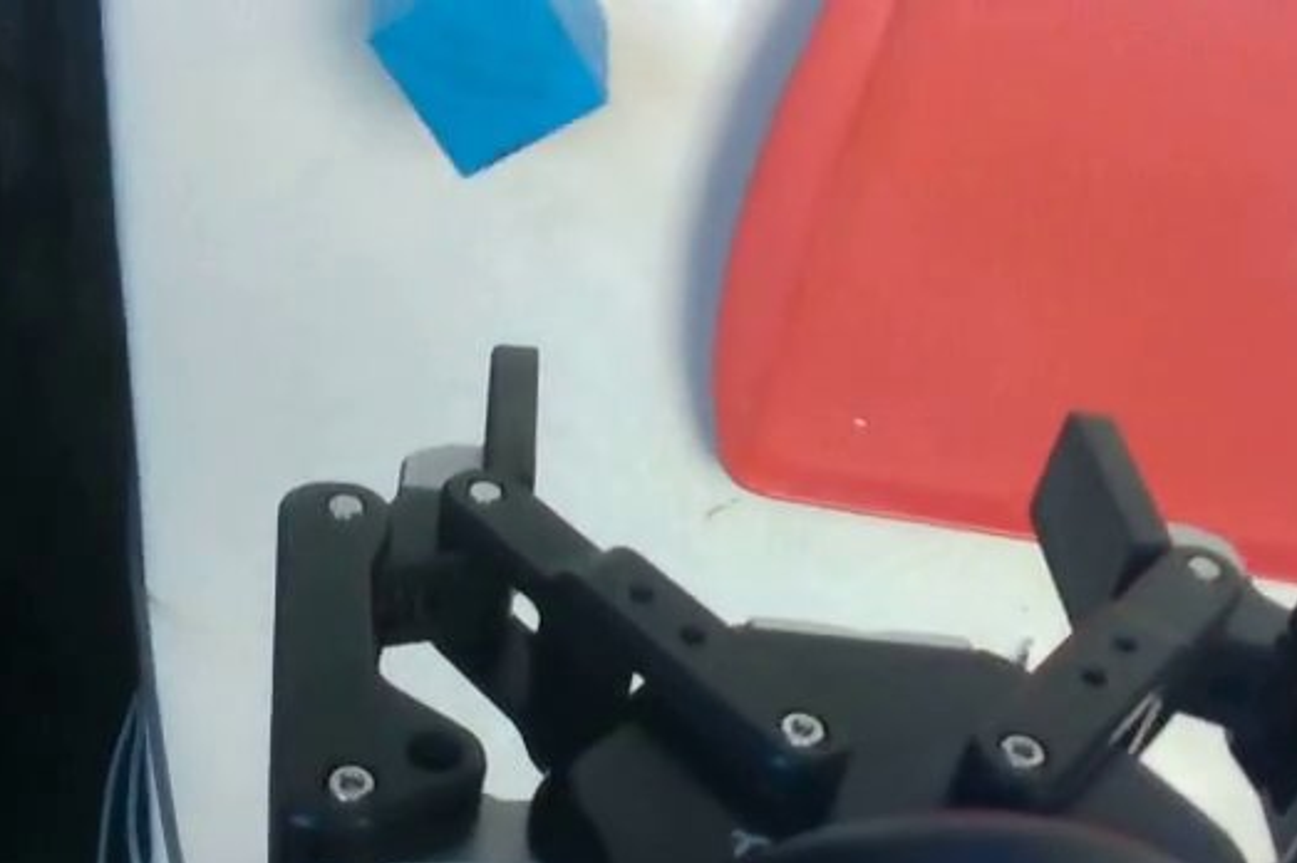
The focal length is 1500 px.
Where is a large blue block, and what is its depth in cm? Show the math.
Pixel: (489, 75)
Edges: (400, 88), (608, 88)
Span in the image = 608 - 400 = 208 px
Physical span ≈ 5.8 cm
Distance from the camera = focal length · physical span / span in the image = 1500 · 5.8 / 208 = 41.8 cm
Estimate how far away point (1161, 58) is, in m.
0.461
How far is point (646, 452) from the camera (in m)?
0.579
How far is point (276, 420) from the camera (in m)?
0.571
